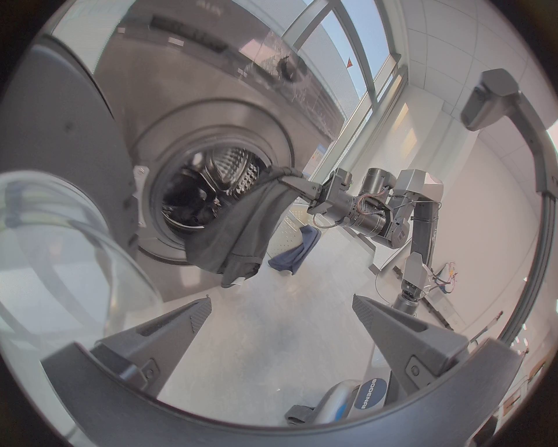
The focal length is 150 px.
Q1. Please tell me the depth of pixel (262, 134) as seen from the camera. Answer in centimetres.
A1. It's 30.2 centimetres away.

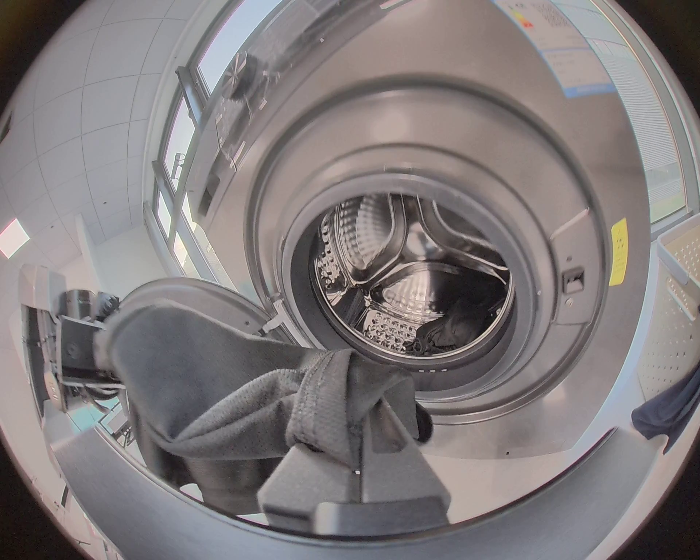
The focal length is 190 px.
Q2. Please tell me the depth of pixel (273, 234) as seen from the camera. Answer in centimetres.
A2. It's 24.4 centimetres away.

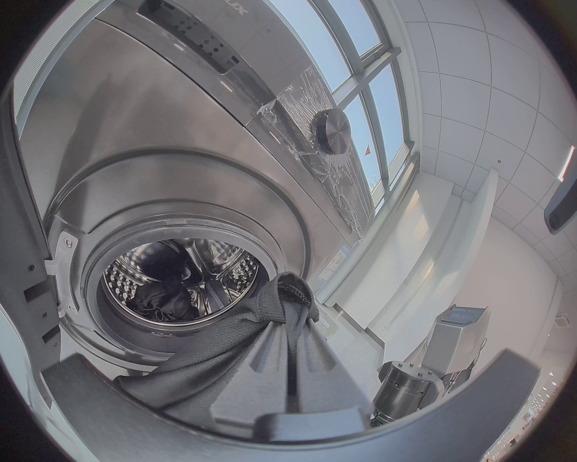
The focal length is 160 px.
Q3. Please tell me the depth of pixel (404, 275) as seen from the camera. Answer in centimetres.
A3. It's 189.6 centimetres away.

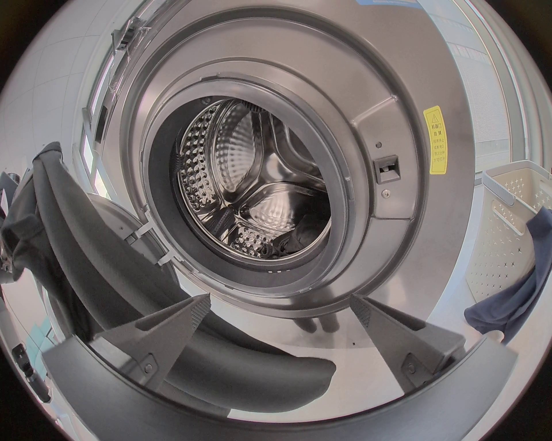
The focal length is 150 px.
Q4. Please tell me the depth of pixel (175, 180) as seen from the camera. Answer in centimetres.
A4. It's 25.6 centimetres away.

